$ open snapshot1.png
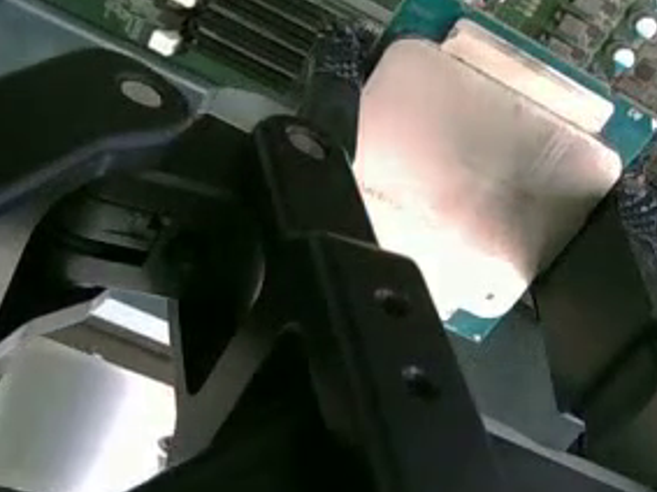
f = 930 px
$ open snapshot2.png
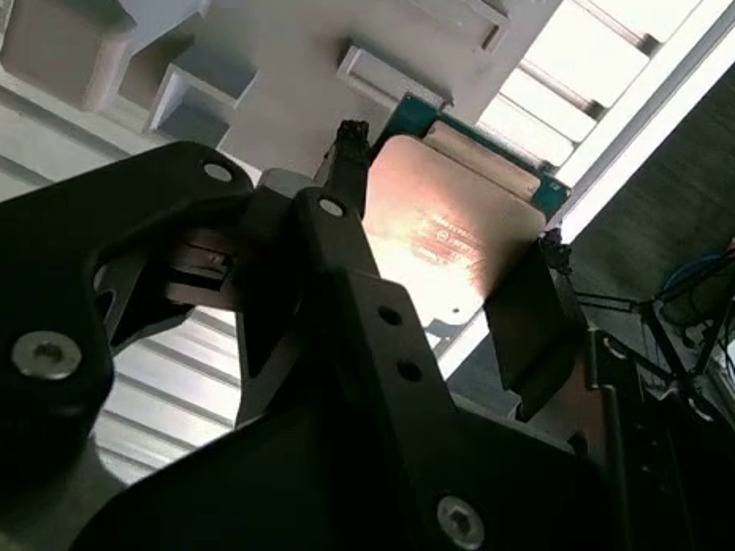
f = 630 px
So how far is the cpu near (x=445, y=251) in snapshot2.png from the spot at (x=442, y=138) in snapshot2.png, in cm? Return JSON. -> {"answer_cm": 3.2}
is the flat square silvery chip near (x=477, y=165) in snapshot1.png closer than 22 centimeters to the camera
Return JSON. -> {"answer": true}
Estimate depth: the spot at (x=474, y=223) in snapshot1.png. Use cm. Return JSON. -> {"answer_cm": 14.8}
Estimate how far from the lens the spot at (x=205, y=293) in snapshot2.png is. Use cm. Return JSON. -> {"answer_cm": 11.2}
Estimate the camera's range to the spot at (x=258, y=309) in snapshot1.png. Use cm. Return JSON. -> {"answer_cm": 9.4}
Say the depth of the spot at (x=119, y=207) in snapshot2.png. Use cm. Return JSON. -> {"answer_cm": 8.9}
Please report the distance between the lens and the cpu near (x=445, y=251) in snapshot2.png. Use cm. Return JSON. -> {"answer_cm": 15.4}
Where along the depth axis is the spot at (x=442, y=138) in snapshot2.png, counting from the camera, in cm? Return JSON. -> {"answer_cm": 13.3}
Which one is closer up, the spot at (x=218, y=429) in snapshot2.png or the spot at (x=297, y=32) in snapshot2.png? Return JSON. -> {"answer": "spot at (x=297, y=32) in snapshot2.png"}
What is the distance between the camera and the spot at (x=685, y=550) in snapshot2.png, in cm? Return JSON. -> {"answer_cm": 7.4}
